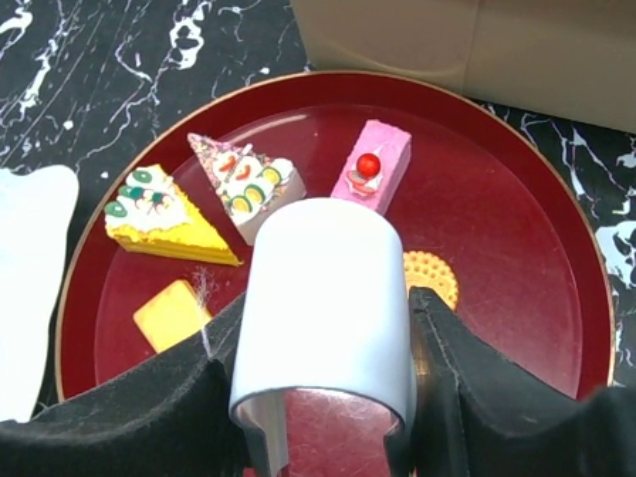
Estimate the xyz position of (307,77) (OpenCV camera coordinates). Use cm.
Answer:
(-0.6, -10.1, 38.8)

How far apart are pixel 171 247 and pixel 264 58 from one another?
0.153 m

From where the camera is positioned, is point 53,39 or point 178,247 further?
point 53,39

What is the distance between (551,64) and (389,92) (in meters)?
0.103

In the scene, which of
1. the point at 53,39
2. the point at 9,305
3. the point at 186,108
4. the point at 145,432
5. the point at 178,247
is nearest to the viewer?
the point at 145,432

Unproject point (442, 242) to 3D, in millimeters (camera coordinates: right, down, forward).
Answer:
(75, 2, 366)

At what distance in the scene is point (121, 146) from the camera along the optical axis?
416mm

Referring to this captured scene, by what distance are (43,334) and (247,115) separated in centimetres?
17.7

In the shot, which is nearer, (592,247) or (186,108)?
(592,247)

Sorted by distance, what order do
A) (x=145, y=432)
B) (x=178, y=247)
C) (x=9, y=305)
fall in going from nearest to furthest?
(x=145, y=432)
(x=178, y=247)
(x=9, y=305)

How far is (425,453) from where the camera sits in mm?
100

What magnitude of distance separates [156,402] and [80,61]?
1.368 ft

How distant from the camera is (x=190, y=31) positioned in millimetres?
443

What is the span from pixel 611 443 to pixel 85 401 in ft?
0.217

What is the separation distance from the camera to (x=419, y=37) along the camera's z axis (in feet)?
1.113

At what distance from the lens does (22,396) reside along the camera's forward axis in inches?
13.91

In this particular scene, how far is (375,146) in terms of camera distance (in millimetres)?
353

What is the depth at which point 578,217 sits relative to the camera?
338mm

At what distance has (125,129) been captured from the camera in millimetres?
421

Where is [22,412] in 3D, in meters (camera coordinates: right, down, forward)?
(-0.160, 0.094, 0.348)

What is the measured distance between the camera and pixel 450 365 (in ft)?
0.297

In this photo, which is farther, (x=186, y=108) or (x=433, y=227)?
(x=186, y=108)
